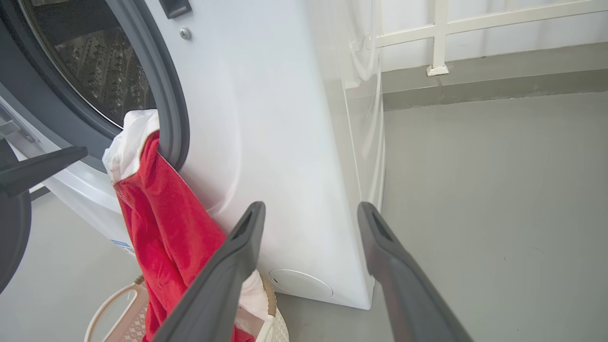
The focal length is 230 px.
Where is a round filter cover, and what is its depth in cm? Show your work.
Position in the image: (299, 284)
Opposite edges: (268, 276), (332, 292)
Size in pixels = sqrt((332 - 268)^2 + (292 - 276)^2) = 66 px
Real size: about 10.9 cm
Distance = focal length * real size / size in pixels = 230 * 10.9 / 66 = 38.0 cm
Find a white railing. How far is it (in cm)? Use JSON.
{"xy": [437, 38], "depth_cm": 83.9}
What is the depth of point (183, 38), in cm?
17.4
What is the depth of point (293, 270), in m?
0.352
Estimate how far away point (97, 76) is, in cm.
49.6
